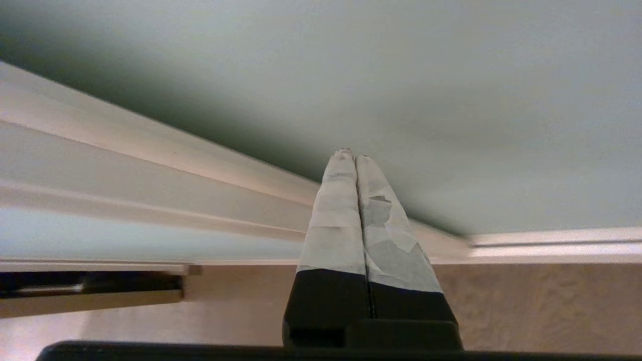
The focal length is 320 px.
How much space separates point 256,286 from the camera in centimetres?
102.9

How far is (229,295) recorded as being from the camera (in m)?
1.077

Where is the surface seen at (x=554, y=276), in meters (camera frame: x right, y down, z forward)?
(0.471, 0.193, 0.647)

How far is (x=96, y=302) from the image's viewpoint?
37.04 inches

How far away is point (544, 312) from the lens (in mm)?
643

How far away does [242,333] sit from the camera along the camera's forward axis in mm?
1012

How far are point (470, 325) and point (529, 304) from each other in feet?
0.421

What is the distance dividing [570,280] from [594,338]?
105mm

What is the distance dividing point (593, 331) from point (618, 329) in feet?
0.119

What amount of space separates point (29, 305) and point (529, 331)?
1191 millimetres

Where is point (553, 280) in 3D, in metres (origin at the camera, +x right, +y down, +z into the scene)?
(0.468, 0.199, 0.646)

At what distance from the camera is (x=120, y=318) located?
1.363m

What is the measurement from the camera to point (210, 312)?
1100 millimetres

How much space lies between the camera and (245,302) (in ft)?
3.395

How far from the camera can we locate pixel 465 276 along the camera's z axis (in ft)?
2.397

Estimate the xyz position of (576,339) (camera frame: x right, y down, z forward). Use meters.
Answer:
(0.486, 0.303, 0.610)

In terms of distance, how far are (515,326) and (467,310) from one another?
0.312 ft
